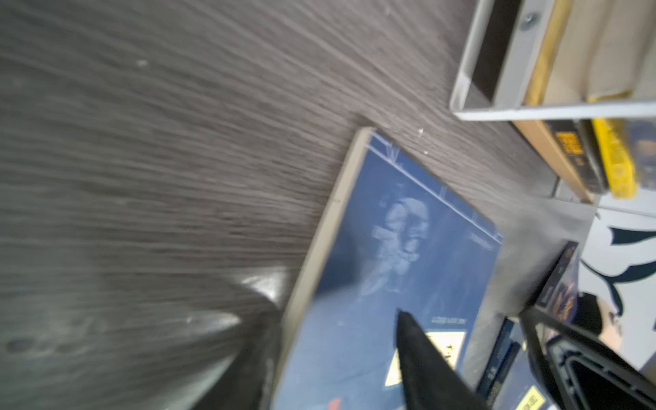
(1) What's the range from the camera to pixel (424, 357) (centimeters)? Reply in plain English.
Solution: That's 6.9 cm.
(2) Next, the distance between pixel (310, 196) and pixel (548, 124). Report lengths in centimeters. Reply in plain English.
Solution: ~13.6 cm
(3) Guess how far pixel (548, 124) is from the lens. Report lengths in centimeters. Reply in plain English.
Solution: Maybe 12.5 cm.
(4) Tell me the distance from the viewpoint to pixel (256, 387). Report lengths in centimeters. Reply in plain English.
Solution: 6.2 cm or so.
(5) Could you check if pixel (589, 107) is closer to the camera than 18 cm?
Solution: yes
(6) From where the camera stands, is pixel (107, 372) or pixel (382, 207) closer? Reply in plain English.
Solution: Pixel (107, 372) is closer.
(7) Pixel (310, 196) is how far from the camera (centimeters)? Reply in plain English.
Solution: Estimated at 9.3 cm.
